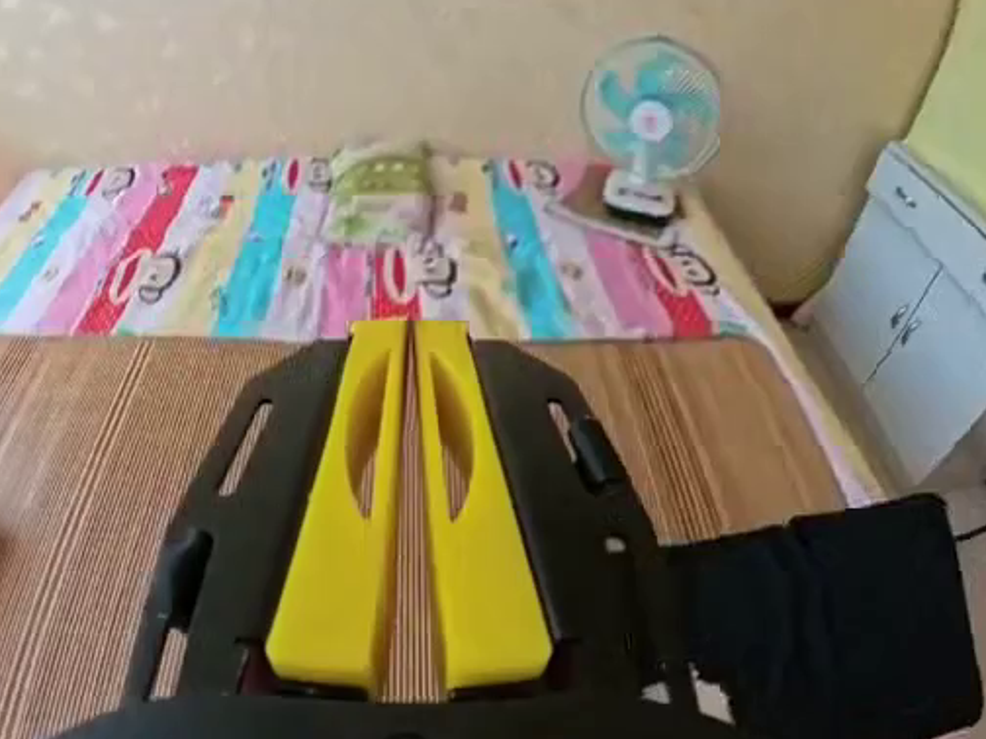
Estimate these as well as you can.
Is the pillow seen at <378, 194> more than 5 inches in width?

Yes.

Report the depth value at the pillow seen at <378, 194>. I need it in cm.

139.3 centimetres.

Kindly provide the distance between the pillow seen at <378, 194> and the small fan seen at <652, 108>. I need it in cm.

72.5 centimetres.

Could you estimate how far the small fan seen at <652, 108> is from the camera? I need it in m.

1.195 metres.

